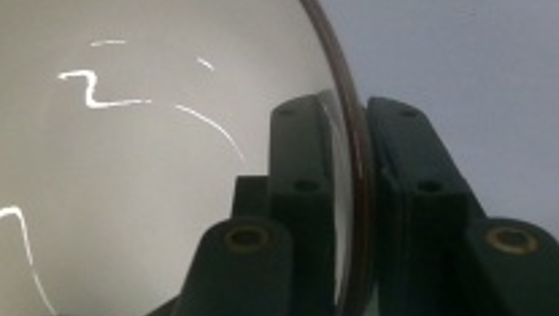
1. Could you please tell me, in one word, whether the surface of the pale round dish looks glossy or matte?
Glossy
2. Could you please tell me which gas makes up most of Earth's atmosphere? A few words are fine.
Nitrogen gas
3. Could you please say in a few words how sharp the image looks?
Somewhat soft and blurry
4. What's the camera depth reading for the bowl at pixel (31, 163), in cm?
15.1 cm
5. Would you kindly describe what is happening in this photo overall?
A dark gripper is positioned with its two jaws on either side of the brown rim of a pale, rounded dish. The dish fills much of the left side of the view, and a plain, light greyish-blue surface is visible on the right.
